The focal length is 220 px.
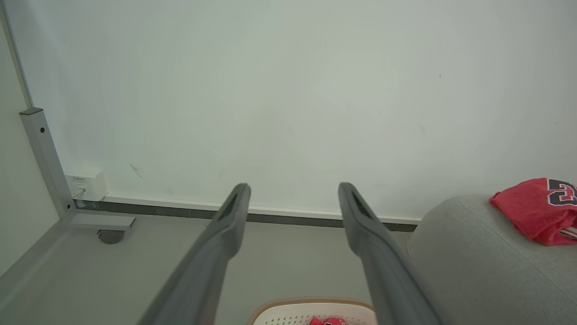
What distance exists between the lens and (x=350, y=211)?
0.086 m

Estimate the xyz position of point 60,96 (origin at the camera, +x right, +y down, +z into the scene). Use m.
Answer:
(-0.619, -0.207, 0.561)

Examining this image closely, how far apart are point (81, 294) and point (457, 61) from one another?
3.836 feet

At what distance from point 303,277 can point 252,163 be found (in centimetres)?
38.5

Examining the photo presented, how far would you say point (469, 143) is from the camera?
2.457 ft

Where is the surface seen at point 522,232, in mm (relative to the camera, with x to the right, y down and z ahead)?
(479, 122, 425)

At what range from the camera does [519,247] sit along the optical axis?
41.7cm

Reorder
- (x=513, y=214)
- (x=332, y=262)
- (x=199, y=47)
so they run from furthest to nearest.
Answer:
1. (x=332, y=262)
2. (x=199, y=47)
3. (x=513, y=214)

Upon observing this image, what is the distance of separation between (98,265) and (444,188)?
1.166m

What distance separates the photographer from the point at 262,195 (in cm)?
77.5

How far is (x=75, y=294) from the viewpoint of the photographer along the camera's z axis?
500 millimetres

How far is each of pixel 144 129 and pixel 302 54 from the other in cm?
49.4

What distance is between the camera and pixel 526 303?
0.362 metres

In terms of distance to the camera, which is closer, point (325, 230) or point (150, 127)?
point (150, 127)

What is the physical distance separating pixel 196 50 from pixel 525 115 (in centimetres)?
106.5

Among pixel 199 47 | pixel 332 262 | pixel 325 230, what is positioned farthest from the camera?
pixel 325 230

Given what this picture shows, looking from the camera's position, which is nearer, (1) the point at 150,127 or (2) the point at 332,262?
(1) the point at 150,127

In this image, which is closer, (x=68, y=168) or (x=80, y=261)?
(x=80, y=261)

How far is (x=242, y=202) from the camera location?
0.302 ft

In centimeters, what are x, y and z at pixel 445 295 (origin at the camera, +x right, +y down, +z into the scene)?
(38.0, 29.8, 51.6)

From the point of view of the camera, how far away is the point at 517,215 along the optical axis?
43.6 centimetres

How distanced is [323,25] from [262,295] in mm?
724

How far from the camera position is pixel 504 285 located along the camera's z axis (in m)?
0.401
